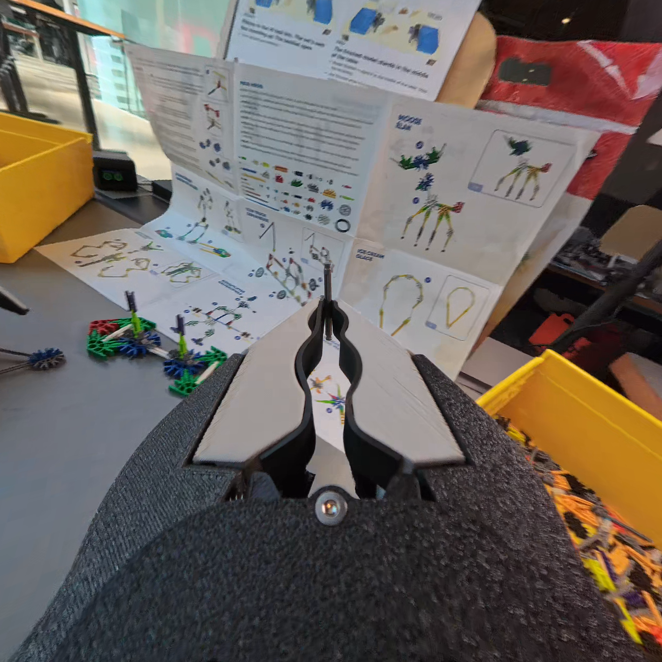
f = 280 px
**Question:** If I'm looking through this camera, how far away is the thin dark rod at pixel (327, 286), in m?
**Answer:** approximately 0.144 m

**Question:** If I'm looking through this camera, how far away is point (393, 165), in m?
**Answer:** approximately 0.308 m

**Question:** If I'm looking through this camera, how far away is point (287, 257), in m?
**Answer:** approximately 0.422 m

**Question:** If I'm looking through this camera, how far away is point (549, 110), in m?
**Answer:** approximately 0.271 m

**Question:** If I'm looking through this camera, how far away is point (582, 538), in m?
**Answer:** approximately 0.254 m

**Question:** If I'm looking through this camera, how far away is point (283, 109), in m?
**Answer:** approximately 0.318 m

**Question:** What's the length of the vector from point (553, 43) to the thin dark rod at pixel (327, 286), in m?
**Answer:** approximately 0.323 m

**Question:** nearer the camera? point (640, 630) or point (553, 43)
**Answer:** point (640, 630)

